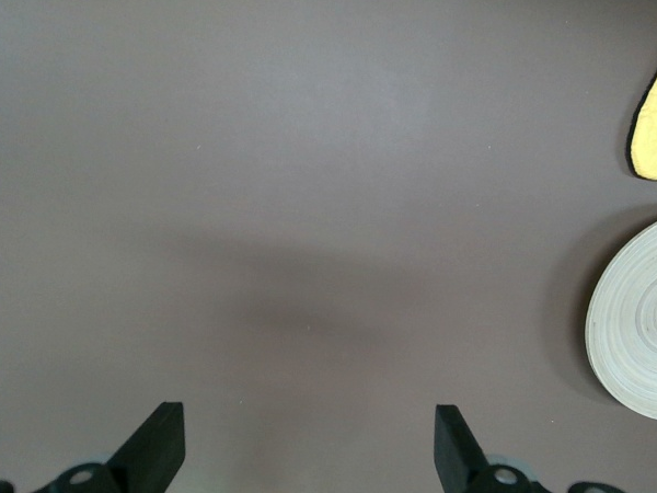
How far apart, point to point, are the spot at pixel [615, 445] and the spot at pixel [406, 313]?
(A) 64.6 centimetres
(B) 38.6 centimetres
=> (B) 38.6 centimetres
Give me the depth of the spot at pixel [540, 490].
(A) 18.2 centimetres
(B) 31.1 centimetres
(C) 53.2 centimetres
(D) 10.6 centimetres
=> (D) 10.6 centimetres
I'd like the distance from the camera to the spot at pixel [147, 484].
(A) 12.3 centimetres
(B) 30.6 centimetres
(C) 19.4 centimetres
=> (A) 12.3 centimetres
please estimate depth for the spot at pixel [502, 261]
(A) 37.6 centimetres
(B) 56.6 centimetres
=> (B) 56.6 centimetres
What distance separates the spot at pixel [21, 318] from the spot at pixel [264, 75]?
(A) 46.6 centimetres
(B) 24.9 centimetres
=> (A) 46.6 centimetres
